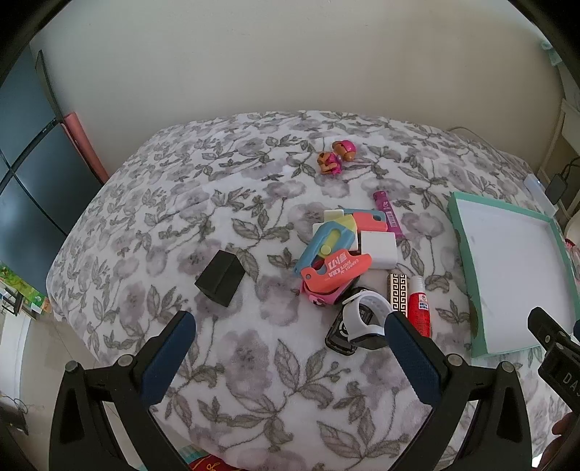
### Is it the case that the patterned bar seen at column 397, row 291 is closer to the camera than pixel column 408, row 124?
A: Yes
B: No
A

### Is it the case that pixel column 107, row 301 is closer to the camera than the blue cutter seen at column 320, row 241?
A: Yes
B: No
B

### Is it the case that the white charger cube seen at column 377, row 249 is closer to the camera than the red glue bottle seen at column 418, row 307?
A: No
B: Yes
A

### Is it the case that the magenta tube seen at column 388, row 213 is closer to the camera than the orange cutter seen at column 335, row 271?
A: No
B: Yes
A

### Is it the case that pixel column 100, row 244 is closer to the camera than the black box seen at column 220, row 278?
A: Yes
B: No
B

